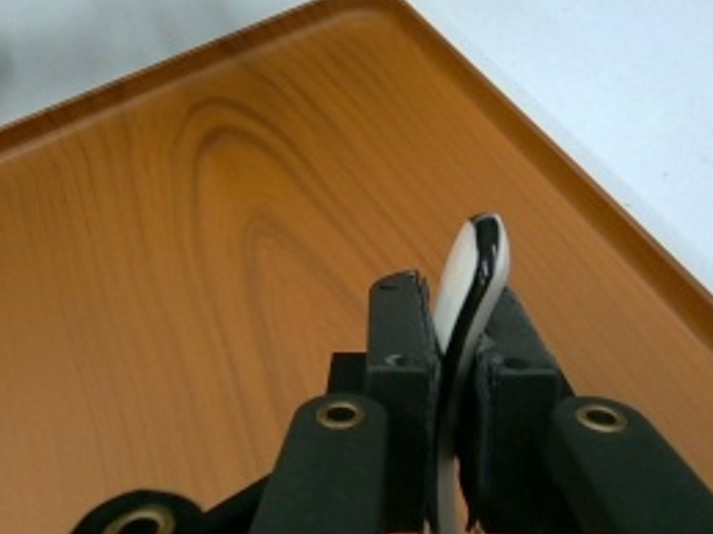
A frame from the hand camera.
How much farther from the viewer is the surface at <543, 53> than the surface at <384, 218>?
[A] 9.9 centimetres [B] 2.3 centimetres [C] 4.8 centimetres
C
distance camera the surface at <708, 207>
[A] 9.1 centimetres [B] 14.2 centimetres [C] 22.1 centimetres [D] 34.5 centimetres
C
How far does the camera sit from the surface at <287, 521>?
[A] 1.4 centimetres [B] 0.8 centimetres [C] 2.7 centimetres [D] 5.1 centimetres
D
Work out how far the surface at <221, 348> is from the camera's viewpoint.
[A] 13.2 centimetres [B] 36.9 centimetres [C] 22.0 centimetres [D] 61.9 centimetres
C
